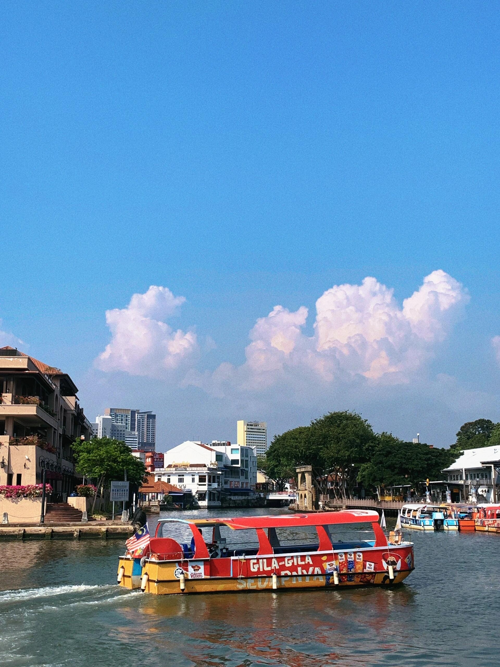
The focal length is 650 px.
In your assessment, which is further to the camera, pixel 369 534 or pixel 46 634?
pixel 369 534

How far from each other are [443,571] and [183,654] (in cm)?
1722

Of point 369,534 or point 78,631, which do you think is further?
point 369,534

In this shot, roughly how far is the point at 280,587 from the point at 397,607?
3919mm

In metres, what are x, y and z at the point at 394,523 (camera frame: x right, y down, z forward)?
(14.78, 19.45, 66.62)

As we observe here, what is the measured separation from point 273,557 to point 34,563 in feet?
46.5

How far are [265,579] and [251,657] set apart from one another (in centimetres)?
725

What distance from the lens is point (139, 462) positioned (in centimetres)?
7469

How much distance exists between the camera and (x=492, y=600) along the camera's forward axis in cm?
2117

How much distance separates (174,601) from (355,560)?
6440 millimetres

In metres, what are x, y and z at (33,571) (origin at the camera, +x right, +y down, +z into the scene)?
(-9.10, 10.02, 27.44)

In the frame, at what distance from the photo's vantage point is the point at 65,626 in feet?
55.0

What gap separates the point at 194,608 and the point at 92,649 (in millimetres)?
4972

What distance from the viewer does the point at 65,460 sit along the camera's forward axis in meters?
66.7

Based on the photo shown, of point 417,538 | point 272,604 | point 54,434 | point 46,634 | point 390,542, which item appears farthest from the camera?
point 54,434

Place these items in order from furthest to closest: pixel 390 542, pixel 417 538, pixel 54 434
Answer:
pixel 54 434 > pixel 417 538 > pixel 390 542

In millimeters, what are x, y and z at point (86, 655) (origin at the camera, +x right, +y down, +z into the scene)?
(-3609, 7116, 14375)

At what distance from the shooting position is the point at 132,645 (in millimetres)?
15305

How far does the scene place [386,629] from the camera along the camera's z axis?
17.0 metres

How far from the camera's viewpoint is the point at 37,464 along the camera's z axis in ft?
161

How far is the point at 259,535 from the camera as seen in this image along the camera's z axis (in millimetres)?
22078

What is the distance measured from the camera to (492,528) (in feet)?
171

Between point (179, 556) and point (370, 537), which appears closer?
point (179, 556)
